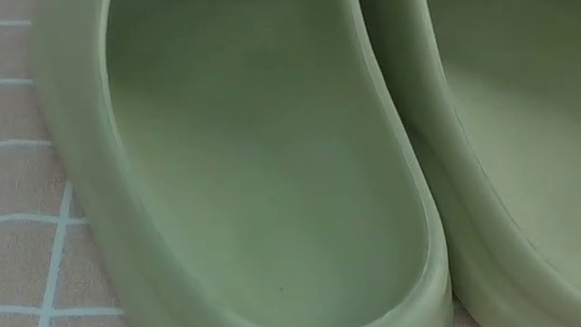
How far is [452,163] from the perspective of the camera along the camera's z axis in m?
0.288

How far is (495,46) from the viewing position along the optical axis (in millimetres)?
365

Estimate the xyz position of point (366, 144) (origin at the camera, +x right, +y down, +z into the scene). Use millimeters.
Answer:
(22, -5, 299)

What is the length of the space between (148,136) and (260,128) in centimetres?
3.6

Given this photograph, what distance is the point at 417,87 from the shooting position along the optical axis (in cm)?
30.5

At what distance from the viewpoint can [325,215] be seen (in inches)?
11.49

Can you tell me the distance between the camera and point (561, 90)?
0.343 m

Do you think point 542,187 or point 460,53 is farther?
point 460,53

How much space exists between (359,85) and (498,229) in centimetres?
6.6

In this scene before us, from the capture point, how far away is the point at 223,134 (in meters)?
0.328

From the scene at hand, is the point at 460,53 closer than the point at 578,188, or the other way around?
the point at 578,188

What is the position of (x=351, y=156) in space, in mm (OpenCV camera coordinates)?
(18, -2, 301)

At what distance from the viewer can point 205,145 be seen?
1.061 feet

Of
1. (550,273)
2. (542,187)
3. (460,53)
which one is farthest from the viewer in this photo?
(460,53)

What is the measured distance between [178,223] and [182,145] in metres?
0.046

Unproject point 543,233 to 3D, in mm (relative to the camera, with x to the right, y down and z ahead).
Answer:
(70, 20, 287)

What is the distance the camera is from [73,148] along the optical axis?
1.009 feet

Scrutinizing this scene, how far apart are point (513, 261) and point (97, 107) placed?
4.80 inches

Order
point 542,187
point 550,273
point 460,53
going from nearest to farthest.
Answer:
point 550,273
point 542,187
point 460,53

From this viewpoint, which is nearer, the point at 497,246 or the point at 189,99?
the point at 497,246

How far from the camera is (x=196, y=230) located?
0.287 metres

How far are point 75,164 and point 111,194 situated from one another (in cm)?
3.0

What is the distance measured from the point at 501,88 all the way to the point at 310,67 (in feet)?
0.210
